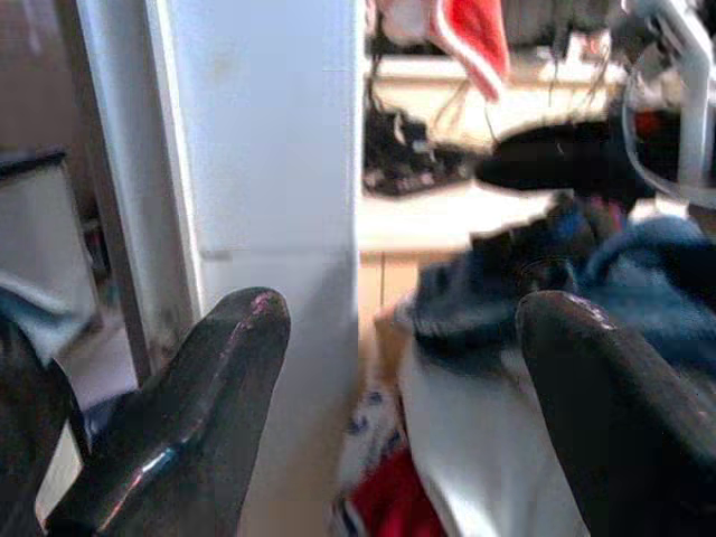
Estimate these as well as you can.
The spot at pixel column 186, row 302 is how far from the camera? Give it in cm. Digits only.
39.2
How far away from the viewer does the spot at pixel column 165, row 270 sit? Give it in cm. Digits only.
38.9
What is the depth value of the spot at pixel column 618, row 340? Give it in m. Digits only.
0.072
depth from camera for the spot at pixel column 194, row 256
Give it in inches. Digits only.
15.0
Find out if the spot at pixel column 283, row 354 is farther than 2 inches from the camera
Yes.
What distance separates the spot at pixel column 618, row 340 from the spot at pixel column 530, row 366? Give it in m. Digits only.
0.029
